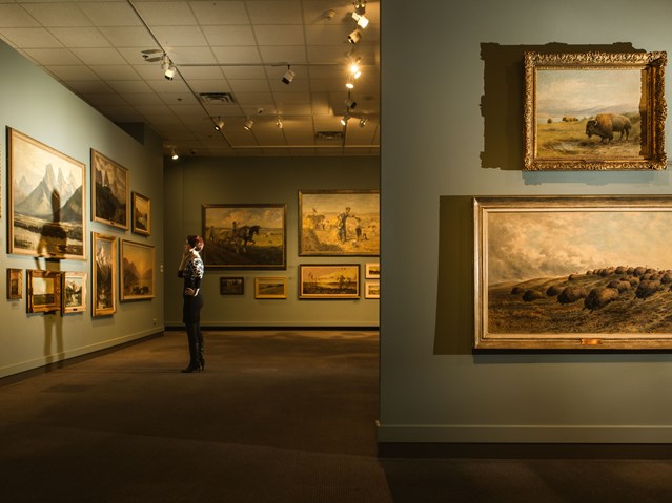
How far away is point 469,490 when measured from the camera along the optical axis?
427cm

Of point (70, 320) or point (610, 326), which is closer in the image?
point (610, 326)

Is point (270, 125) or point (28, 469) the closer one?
point (28, 469)

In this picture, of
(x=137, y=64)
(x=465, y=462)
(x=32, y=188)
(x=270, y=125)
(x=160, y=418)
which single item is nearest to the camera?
(x=465, y=462)

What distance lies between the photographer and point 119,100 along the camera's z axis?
13.0 m

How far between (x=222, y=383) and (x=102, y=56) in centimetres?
622

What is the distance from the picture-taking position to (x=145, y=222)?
48.4ft

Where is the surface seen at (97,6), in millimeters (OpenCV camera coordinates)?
(-3459, -3551, 8561)

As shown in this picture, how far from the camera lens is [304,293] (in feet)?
60.8

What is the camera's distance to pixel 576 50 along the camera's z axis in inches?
198

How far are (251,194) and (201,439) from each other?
543 inches

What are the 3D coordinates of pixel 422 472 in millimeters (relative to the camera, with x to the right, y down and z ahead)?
(683, 1749, 4674)

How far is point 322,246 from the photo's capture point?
18.7 metres

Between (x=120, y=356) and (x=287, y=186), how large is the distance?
874 centimetres

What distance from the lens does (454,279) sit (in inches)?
198

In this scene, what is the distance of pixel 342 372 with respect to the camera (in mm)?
9779

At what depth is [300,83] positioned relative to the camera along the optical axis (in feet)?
39.1

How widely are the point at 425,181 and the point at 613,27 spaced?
6.77 feet

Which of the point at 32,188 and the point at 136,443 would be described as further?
the point at 32,188

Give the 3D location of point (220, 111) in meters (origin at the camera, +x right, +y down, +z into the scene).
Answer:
(-2.74, -3.31, 13.97)

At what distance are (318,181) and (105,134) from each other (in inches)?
308

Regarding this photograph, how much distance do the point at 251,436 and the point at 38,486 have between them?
1.96 m

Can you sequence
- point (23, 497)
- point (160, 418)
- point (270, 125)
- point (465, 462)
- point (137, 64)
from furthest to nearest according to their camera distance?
point (270, 125), point (137, 64), point (160, 418), point (465, 462), point (23, 497)
